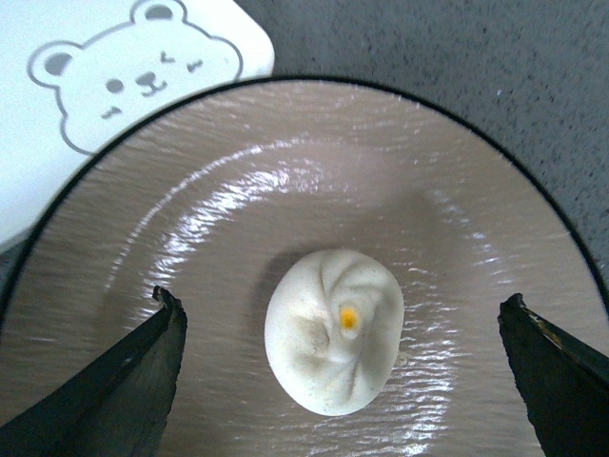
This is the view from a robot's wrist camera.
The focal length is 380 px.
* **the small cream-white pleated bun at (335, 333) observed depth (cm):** 12.5
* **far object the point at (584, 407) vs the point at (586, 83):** point at (586, 83)
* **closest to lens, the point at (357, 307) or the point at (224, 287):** point at (357, 307)
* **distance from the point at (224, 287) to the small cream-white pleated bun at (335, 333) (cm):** 5.1
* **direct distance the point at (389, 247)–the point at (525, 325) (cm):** 7.7
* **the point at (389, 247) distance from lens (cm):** 16.3
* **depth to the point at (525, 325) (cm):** 8.9
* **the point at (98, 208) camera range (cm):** 14.0
